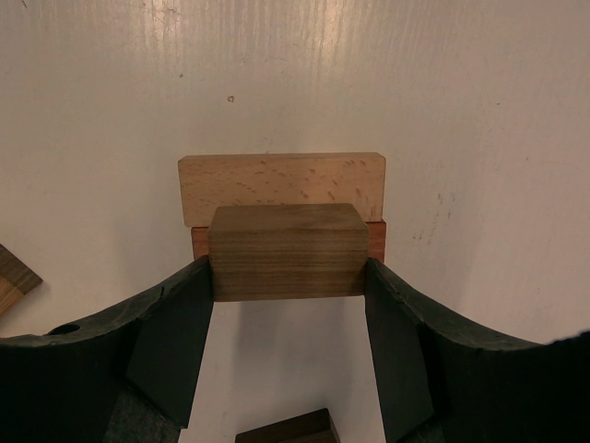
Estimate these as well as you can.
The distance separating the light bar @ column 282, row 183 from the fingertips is 3 cm.
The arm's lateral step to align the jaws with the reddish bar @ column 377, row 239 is 4 cm right.
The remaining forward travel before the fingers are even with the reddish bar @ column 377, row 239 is 2 cm.
